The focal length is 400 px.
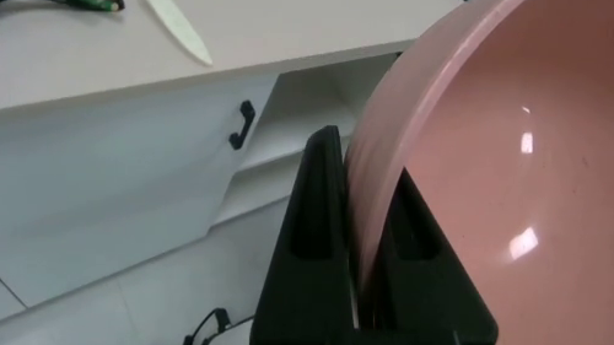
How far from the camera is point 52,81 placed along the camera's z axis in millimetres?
365

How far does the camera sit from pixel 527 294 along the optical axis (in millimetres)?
165

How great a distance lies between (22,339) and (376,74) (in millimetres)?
962

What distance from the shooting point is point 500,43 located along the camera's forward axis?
0.132 meters

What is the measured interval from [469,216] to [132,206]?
1.962 feet

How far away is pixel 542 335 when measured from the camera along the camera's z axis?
0.159 meters

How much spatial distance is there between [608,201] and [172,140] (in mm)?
488

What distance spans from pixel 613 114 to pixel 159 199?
649 millimetres

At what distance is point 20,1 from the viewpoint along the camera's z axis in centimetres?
39.4

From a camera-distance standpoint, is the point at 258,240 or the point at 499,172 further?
the point at 258,240

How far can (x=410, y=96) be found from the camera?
82 millimetres

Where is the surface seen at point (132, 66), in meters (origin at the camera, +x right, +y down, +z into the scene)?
(-0.174, -0.106, 0.403)

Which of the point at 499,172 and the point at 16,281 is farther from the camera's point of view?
the point at 16,281

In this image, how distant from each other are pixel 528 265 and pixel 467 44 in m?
0.127

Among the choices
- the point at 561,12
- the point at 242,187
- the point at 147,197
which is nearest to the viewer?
the point at 561,12

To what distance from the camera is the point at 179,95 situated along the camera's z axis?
1.509 feet

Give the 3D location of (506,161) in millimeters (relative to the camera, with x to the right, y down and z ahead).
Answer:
(82, -5, 162)

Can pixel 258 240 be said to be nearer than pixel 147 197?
No

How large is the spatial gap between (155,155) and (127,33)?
0.572ft

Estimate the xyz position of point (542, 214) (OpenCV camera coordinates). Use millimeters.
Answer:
(100, 18, 167)

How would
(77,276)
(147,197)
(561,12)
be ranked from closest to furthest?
1. (561,12)
2. (147,197)
3. (77,276)

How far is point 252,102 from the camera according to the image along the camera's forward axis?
0.566 metres

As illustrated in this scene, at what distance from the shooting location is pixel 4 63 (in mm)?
358
